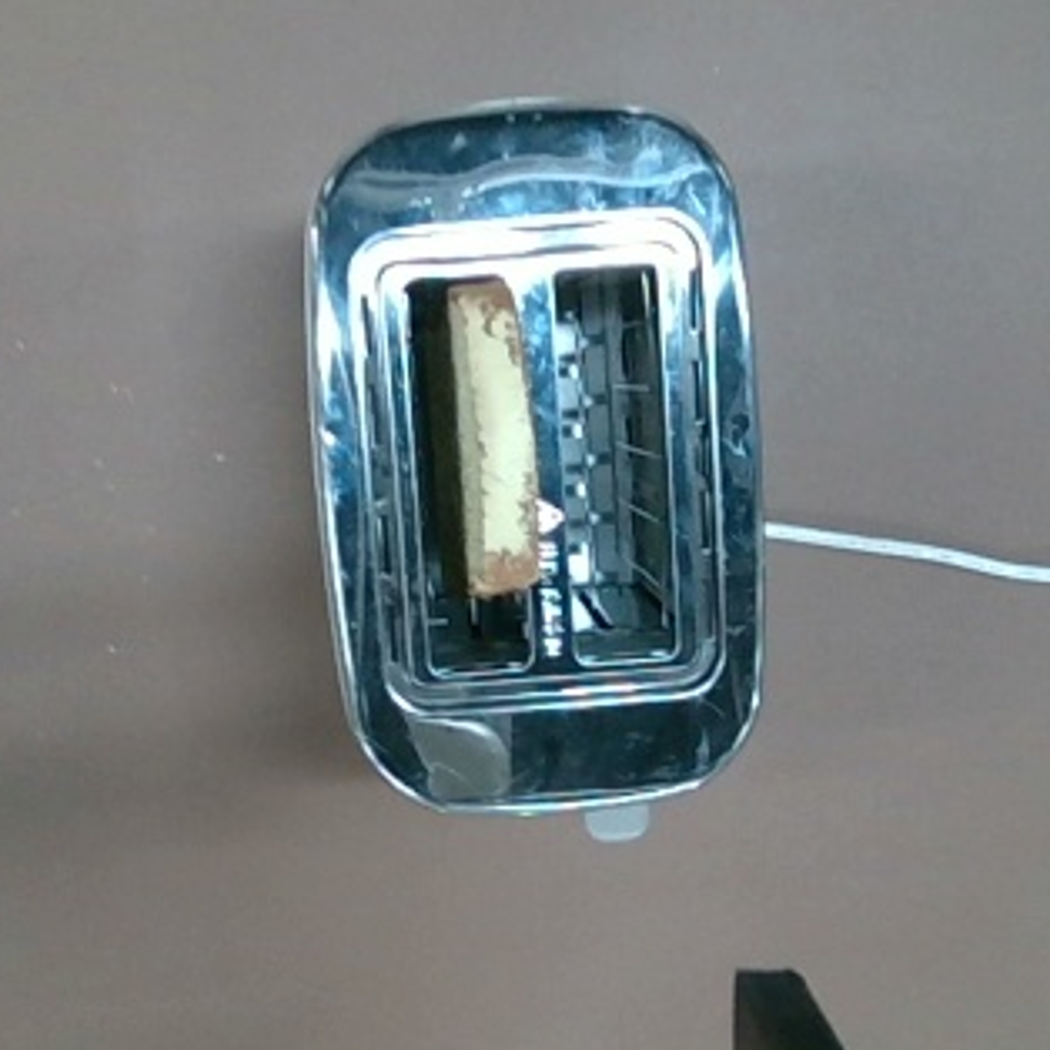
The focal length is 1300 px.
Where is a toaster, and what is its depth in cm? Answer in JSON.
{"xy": [533, 727], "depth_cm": 46.1}
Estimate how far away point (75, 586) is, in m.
0.637
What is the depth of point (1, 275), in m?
0.618
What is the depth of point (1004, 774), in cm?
65.0
